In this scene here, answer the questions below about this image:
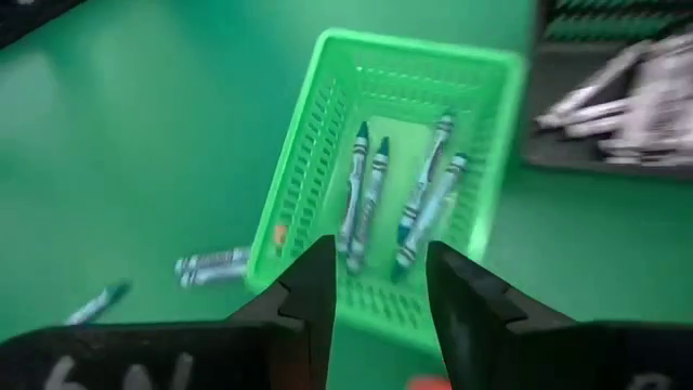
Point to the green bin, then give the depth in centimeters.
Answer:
(390, 173), 23.9 centimeters

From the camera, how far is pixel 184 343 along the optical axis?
3.5cm

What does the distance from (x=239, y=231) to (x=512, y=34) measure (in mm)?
242

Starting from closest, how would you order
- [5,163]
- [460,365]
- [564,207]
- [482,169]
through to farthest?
[460,365] → [482,169] → [564,207] → [5,163]

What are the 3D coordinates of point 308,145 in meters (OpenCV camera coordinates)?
(-0.026, -0.031, 0.214)

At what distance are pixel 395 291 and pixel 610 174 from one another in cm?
15.2

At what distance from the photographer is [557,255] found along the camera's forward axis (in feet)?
0.699

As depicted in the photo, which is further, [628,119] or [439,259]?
[628,119]

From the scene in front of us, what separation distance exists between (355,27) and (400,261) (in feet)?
0.589

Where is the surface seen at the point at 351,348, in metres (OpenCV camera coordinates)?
(0.000, 0.100, 0.229)

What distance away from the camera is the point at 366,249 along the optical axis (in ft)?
0.766

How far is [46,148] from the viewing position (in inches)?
12.21

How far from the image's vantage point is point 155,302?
0.266m

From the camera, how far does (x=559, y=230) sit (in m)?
0.215

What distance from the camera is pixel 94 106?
307 millimetres

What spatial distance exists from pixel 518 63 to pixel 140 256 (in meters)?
0.296

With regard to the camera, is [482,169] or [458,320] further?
[482,169]

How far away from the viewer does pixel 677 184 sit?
0.676ft
